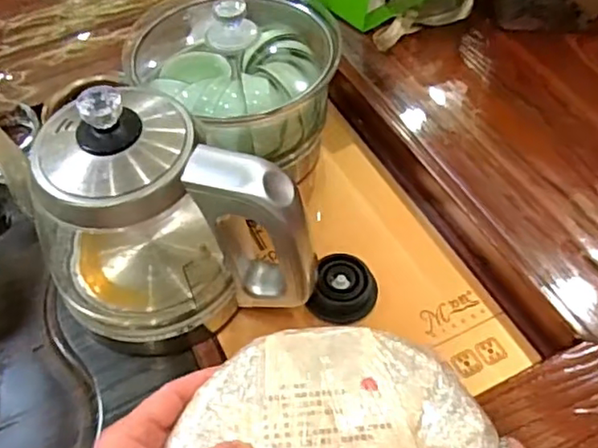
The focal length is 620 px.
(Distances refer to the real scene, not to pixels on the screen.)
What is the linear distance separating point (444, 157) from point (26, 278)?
340mm

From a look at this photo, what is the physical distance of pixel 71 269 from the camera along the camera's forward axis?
43.8 cm

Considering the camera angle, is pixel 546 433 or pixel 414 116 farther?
pixel 414 116

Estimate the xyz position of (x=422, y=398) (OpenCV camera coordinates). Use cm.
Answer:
(6.5, 9.3, 33.4)

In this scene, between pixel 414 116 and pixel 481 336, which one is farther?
pixel 414 116

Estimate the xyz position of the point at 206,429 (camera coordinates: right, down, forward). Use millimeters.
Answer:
(-47, 105, 317)

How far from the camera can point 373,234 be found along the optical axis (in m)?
0.498

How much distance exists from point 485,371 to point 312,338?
0.508ft

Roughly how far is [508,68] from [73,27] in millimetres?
426

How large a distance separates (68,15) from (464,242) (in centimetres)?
45.6

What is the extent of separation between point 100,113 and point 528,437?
12.22 inches

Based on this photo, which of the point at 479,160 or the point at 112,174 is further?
the point at 479,160

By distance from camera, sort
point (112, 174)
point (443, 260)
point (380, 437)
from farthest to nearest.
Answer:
point (443, 260) → point (112, 174) → point (380, 437)

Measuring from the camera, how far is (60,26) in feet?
2.051

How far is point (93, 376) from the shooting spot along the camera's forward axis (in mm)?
434

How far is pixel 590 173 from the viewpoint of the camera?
49.6cm

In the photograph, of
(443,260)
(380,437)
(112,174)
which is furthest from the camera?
(443,260)

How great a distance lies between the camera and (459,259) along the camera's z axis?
48.4 cm

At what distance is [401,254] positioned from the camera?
48.5cm

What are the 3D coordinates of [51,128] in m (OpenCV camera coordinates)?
(-0.149, -0.057, 0.369)

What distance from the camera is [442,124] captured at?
52.1 cm

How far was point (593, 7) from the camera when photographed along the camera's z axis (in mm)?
568

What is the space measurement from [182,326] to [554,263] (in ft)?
0.868
